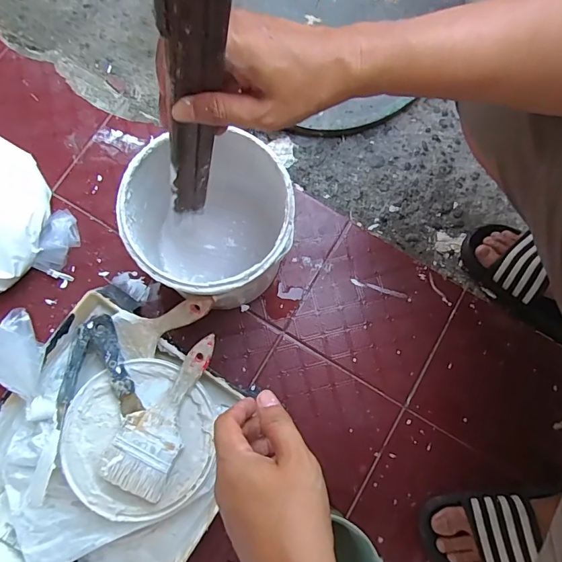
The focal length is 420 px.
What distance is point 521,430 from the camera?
60.0 cm

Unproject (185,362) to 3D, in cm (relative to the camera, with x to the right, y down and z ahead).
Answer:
(-11.3, 9.7, 49.6)

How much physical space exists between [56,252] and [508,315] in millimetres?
677

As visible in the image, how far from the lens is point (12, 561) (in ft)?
1.670

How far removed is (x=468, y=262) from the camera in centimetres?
66.6

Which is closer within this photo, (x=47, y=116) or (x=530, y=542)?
(x=530, y=542)

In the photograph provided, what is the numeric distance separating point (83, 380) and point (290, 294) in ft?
0.987

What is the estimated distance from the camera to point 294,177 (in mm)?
687

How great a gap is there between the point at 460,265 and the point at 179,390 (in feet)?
1.547

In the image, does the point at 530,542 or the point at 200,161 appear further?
the point at 530,542

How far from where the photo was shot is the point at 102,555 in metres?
0.534

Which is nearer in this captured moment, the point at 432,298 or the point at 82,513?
the point at 82,513

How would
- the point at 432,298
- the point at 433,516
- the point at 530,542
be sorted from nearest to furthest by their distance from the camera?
the point at 530,542
the point at 433,516
the point at 432,298

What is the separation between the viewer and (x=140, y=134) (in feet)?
2.149

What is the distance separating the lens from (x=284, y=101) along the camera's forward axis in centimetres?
28.8

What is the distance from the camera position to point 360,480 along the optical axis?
22.45 inches

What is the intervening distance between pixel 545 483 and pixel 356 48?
62.2cm

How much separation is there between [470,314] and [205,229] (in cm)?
41.4

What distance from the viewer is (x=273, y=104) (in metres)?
0.287

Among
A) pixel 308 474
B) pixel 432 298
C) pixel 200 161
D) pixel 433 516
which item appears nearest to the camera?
pixel 308 474

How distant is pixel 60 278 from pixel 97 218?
0.338 ft

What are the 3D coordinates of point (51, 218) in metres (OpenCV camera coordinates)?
(-0.332, -0.090, 0.603)

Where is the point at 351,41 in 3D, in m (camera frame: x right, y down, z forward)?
(0.049, -0.167, 0.290)
